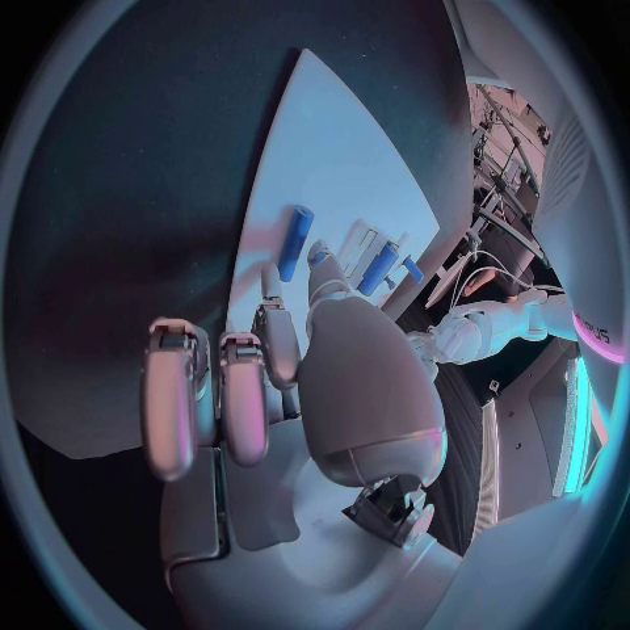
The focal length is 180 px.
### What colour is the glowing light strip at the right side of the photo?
Cyan

### please estimate depth for the bar seen at column 294, row 242
Round it.
12 cm

### is the point at column 369, row 260 behind the point at column 171, row 281 depth-wise
yes

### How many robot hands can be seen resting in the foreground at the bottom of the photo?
There is one robot hand in the foreground.

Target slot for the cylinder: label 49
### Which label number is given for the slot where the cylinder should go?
The cylinder should go in the slot labelled 49.

### How far back from the lens is the point at column 369, row 278? Round it.
21 cm

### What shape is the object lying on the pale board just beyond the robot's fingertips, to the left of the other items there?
A cylinder

